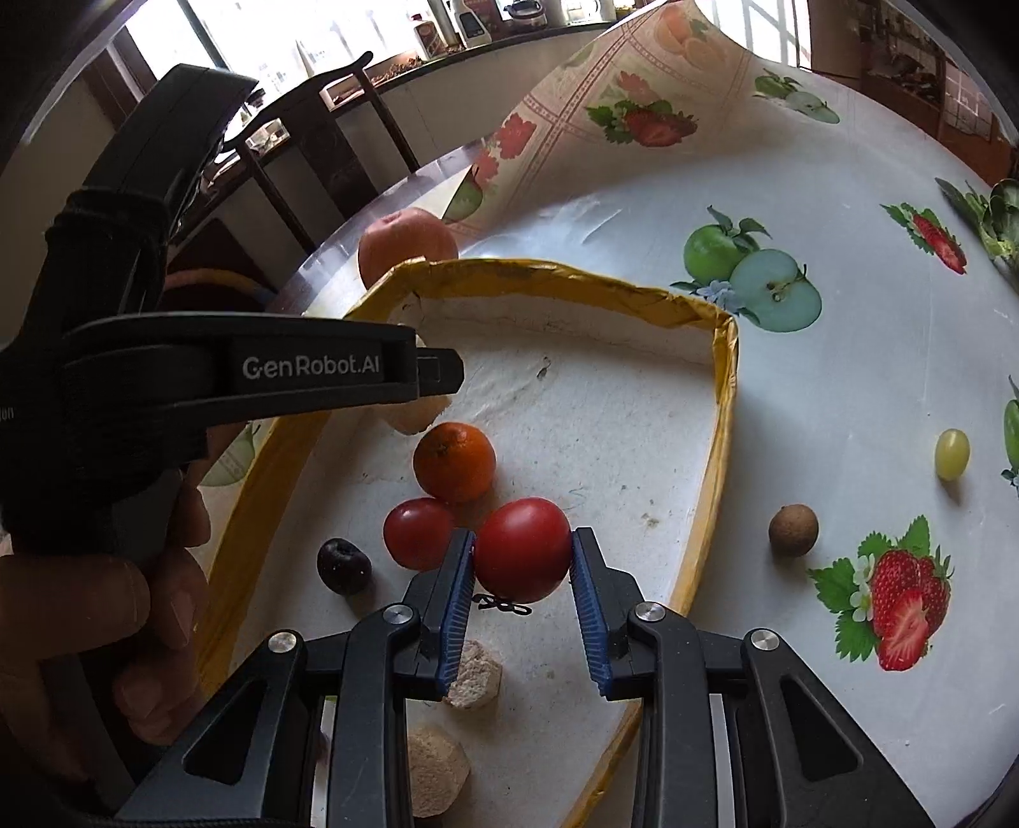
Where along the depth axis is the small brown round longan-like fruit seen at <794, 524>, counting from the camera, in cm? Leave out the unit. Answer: 11.7
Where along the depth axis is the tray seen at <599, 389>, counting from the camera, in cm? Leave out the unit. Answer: 18.3
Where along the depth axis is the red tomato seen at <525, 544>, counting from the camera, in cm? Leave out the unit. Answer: 10.2
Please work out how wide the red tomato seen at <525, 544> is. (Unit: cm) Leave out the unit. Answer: 2.7
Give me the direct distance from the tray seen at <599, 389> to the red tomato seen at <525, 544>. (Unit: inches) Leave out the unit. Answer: 4.1
